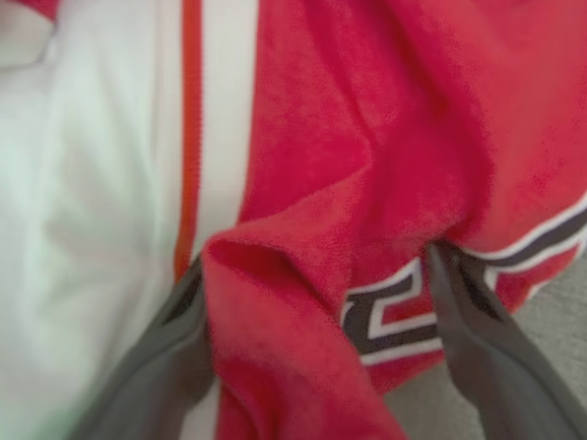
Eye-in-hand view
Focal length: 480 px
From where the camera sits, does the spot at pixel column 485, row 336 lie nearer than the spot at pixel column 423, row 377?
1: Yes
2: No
1
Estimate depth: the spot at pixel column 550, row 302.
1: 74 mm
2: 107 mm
2
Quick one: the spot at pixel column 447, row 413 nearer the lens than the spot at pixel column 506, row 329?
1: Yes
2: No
2
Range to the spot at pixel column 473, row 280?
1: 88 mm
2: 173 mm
1
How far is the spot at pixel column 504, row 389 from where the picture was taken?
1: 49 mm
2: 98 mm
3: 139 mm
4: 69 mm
4
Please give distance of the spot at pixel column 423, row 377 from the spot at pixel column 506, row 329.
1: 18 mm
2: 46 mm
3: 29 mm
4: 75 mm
3
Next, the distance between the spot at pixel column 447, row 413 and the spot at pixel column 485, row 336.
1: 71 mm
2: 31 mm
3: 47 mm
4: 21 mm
2
